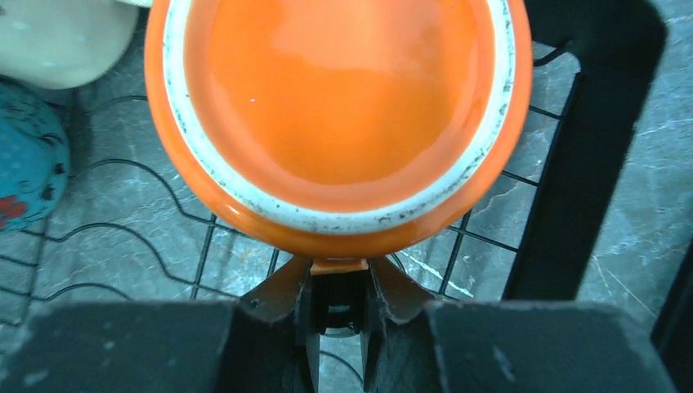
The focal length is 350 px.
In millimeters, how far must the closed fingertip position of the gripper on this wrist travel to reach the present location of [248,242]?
84

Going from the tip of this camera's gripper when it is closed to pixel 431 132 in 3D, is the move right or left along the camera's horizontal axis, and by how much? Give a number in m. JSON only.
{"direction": "right", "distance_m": 0.025}

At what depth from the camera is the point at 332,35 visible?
0.10 m

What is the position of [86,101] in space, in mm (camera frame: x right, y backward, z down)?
(-152, -206, -56)

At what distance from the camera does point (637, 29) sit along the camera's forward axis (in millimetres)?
138

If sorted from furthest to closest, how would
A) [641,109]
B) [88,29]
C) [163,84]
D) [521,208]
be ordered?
[521,208], [88,29], [641,109], [163,84]

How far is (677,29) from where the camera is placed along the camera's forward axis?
0.642 feet

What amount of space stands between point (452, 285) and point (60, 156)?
0.730 ft

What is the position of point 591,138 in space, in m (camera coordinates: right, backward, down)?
(0.110, -0.157, -0.026)

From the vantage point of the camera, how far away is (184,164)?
0.09 meters

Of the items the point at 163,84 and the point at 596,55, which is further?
the point at 596,55

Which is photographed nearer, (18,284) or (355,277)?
(355,277)

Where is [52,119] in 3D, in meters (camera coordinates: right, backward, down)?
(-0.148, -0.177, -0.040)

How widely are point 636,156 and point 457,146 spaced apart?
0.18 m

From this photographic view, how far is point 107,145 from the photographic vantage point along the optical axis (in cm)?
20.9

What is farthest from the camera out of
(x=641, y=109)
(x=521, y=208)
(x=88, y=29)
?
(x=521, y=208)

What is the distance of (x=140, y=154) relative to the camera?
0.686 ft

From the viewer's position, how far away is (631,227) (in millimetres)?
204

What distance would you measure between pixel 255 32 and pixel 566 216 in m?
0.15

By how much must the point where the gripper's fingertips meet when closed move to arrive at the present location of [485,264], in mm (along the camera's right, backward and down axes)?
(85, -59, 22)

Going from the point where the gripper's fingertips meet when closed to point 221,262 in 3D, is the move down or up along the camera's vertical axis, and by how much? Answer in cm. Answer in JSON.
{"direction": "down", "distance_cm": 2.2}

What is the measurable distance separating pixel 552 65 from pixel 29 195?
278 mm

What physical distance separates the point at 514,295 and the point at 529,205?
57 millimetres

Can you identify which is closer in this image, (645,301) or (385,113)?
(385,113)

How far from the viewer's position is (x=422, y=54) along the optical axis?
9.4 cm

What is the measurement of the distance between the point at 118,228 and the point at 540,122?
257 mm

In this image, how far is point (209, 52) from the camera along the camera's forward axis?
0.299 feet
